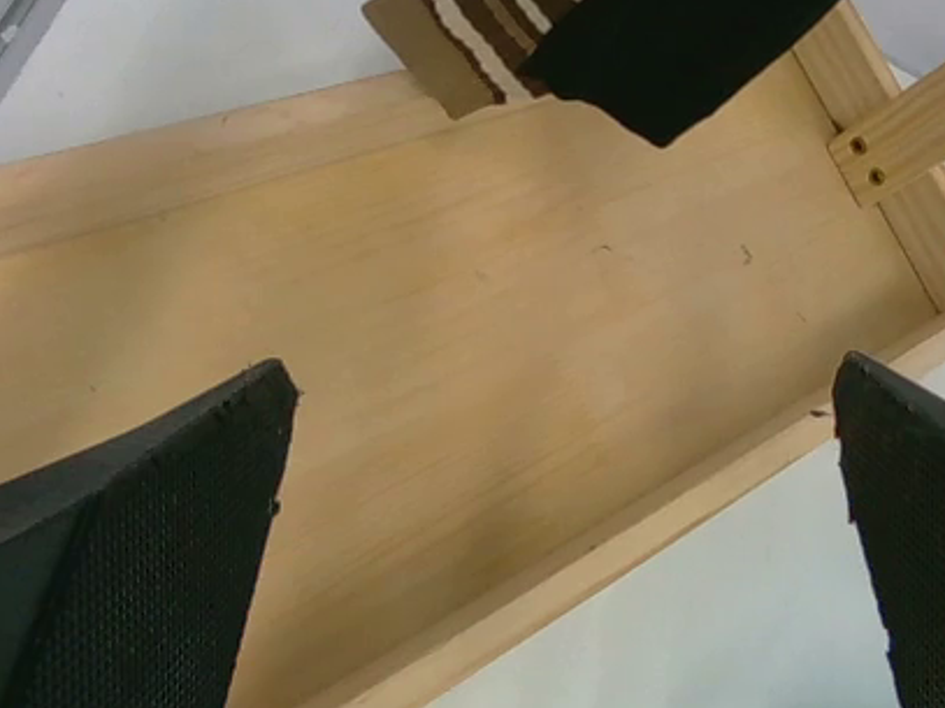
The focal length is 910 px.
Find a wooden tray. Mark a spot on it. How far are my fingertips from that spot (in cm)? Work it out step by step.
Where the fingertips would meet: pixel (555, 374), depth ≈ 14.9 cm
Wooden tray: pixel (560, 333), depth ≈ 44.8 cm
Forward = object depth − fingertip depth = 44.8 − 14.9 = 29.9 cm
Right of the fingertips ≈ -0.1 cm
Down from the fingertips ≈ 1.7 cm
Distance = √(forward² + right² + down²) = √(29.9² + (-0.1)² + 1.7²) = 29.9 cm
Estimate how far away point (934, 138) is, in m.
0.514
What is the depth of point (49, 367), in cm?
34.6
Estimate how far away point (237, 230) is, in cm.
39.6
